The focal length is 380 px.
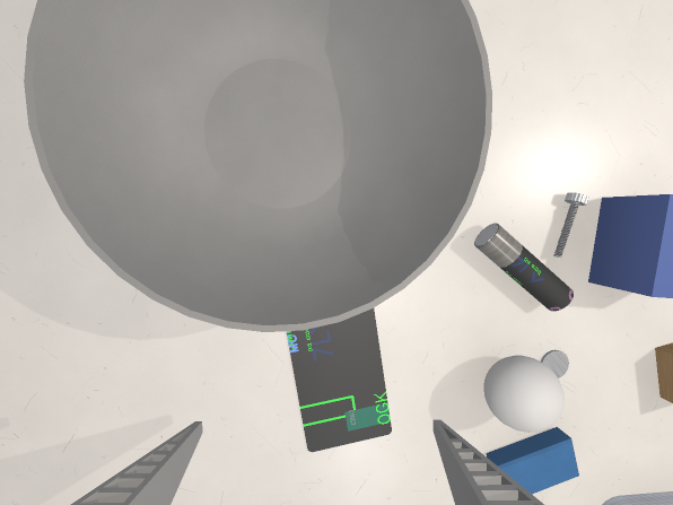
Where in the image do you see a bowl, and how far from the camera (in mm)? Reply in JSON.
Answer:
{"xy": [261, 139], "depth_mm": 206}

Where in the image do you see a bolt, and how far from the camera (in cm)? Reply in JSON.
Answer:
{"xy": [569, 219], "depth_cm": 23.1}

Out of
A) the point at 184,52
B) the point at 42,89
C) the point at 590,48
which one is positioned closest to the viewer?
the point at 42,89

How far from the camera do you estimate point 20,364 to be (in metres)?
0.205

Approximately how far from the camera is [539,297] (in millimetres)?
228

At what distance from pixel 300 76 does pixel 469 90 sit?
0.291 feet

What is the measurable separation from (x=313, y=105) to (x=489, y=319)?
6.60 inches

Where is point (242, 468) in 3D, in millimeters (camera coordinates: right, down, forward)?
(-57, 131, 228)

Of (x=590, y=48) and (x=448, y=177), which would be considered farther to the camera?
(x=590, y=48)

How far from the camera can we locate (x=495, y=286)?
9.34 inches

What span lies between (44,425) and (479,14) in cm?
33.9

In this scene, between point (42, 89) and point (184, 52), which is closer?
point (42, 89)

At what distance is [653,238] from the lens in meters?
0.204

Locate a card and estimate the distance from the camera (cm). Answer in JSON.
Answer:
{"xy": [340, 382], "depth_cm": 23.0}

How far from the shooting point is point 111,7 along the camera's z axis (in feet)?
0.527

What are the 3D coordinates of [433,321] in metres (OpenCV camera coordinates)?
(0.060, 0.043, 0.234)

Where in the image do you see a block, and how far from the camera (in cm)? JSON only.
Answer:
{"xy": [538, 460], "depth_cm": 23.6}

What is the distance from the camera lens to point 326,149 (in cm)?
21.1

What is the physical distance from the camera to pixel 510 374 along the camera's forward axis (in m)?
0.213

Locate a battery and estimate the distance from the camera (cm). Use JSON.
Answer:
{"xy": [523, 267], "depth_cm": 21.9}

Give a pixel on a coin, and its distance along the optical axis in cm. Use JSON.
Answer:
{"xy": [556, 362], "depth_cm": 24.6}

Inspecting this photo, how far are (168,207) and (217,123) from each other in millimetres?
52

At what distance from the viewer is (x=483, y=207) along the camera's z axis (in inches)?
9.09
